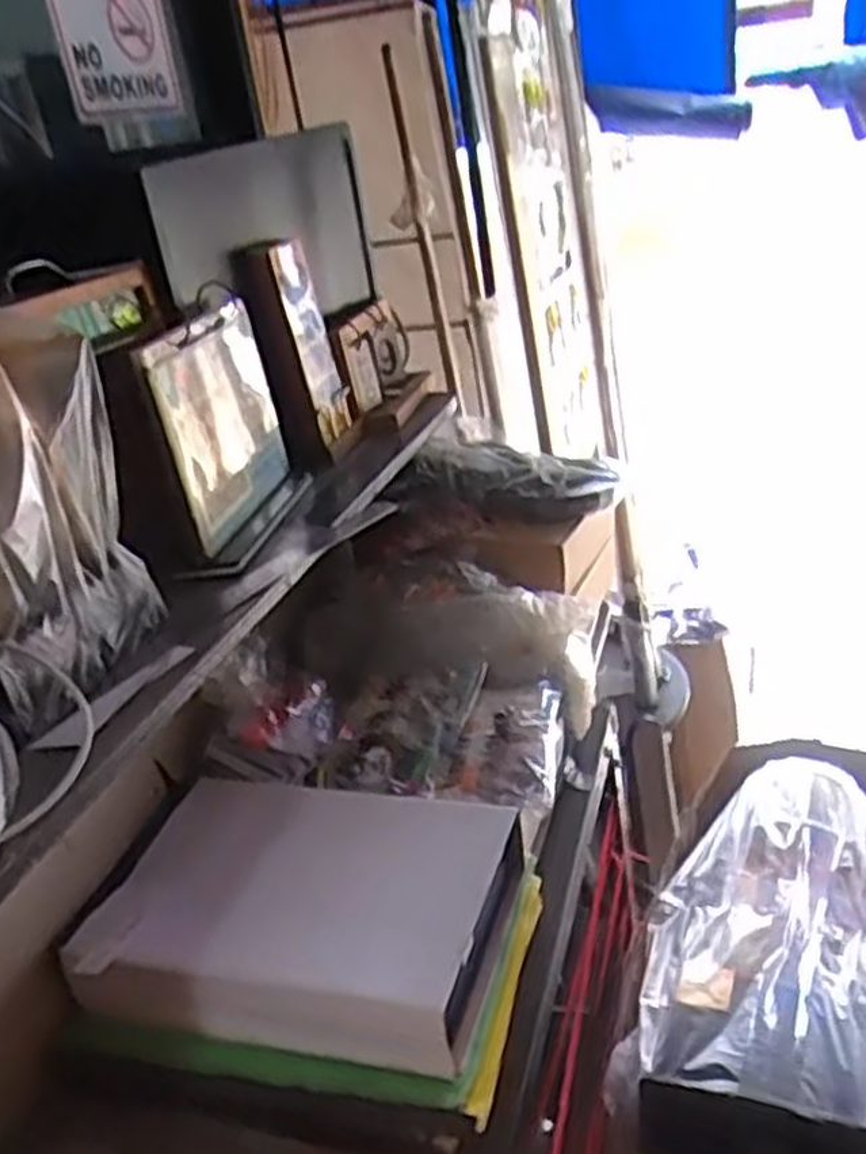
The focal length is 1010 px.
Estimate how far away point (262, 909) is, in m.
0.734
